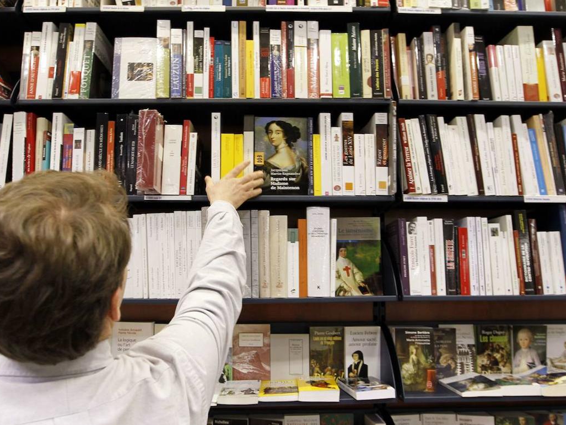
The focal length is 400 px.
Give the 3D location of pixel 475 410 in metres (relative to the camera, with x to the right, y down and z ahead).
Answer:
(0.85, 0.88, 1.80)

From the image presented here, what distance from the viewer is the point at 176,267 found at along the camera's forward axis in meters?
1.53

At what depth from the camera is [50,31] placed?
159 cm

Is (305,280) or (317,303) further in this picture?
(317,303)

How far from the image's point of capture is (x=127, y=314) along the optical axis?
72.3 inches

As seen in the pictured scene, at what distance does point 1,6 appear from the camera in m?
1.58

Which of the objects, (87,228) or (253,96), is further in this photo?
(253,96)

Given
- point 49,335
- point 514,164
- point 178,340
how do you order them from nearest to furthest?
point 49,335 → point 178,340 → point 514,164

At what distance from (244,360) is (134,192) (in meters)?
0.83

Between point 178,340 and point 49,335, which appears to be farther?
point 178,340

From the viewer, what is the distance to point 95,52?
160 cm

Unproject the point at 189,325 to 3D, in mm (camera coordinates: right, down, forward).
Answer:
(-195, 234, 816)

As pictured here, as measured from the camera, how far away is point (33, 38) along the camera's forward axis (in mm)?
1586

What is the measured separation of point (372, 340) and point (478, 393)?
42 centimetres

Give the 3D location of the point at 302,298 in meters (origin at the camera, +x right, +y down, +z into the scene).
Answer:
(0.08, 0.33, 1.54)

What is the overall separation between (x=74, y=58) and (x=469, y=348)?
2.07 meters

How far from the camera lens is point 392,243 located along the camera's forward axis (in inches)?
66.2

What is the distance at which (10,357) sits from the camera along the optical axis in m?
0.60

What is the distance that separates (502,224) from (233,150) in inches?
44.3

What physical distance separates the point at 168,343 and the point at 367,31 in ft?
4.72

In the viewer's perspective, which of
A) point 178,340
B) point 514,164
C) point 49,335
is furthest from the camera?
point 514,164

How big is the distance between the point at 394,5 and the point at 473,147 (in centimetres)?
68

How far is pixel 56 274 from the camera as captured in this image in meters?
0.56
